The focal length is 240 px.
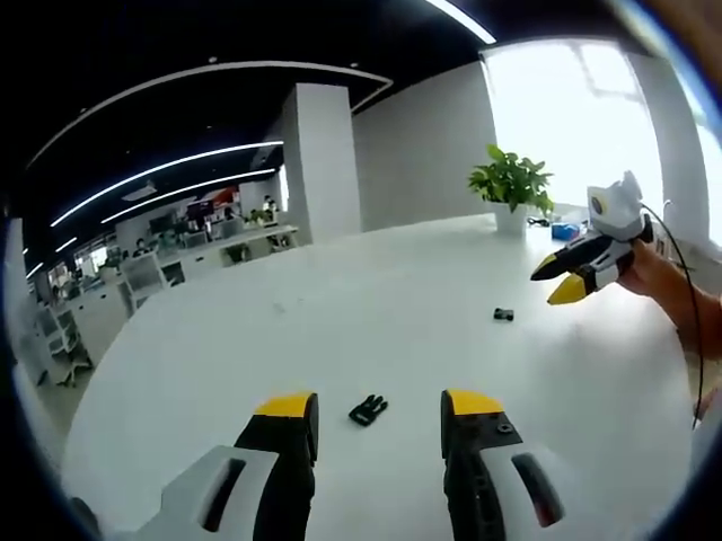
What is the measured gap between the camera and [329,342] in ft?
0.924

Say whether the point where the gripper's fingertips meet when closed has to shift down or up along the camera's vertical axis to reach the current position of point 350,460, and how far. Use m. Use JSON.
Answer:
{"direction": "down", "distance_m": 0.072}

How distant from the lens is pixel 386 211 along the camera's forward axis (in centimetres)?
295.2

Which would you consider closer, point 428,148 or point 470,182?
point 470,182

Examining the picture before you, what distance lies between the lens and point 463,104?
69.78 inches

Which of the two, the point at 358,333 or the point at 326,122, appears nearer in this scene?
the point at 358,333

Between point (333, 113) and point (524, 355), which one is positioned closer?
point (524, 355)

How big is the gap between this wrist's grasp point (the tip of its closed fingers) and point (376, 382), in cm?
9.4

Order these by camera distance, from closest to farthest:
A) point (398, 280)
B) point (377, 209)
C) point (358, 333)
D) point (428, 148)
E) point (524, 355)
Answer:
point (524, 355), point (358, 333), point (398, 280), point (428, 148), point (377, 209)

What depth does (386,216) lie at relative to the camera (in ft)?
9.774

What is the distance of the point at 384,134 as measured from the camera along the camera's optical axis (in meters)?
2.577

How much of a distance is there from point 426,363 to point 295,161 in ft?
9.322

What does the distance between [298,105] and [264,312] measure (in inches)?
107.52

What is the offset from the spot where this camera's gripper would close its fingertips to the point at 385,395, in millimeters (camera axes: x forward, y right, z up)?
(69, 14, -46)

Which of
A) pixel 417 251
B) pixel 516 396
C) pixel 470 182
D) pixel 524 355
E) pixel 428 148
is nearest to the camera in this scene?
pixel 516 396

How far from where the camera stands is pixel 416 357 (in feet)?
0.778

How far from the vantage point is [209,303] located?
446mm

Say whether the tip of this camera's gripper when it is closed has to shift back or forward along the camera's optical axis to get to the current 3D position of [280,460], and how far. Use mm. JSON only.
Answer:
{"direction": "back", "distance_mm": 70}

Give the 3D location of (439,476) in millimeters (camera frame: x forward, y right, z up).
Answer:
(114, 43, -124)

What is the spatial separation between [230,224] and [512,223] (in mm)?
3509

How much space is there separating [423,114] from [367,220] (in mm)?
1634

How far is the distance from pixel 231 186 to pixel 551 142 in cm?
549.4

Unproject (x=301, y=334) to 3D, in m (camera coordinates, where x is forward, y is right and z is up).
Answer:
(0.304, -0.093, -0.066)

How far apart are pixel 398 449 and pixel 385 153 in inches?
121.06

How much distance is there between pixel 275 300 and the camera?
16.78 inches

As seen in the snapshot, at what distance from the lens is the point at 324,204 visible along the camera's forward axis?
2.609 meters

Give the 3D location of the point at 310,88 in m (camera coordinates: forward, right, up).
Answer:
(2.036, -0.716, 2.282)
